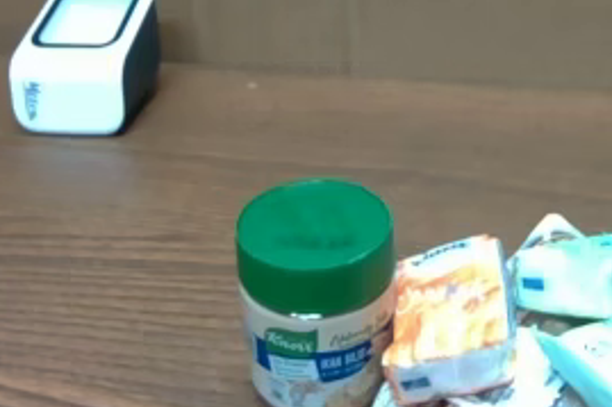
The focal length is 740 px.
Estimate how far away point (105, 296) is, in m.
0.39
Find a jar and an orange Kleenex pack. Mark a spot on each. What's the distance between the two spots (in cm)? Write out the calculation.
Jar: at (312, 228), depth ≈ 30.1 cm
Orange Kleenex pack: at (449, 353), depth ≈ 28.3 cm
Difference across the image ≈ 7.0 cm
Depth difference = 30.1 - 28.3 = 1.8 cm
Distance = √(difference across the image² + depth difference²) = √(7.0² + 1.8²) = 7.2 cm
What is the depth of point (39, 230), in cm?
44.9
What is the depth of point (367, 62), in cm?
65.1
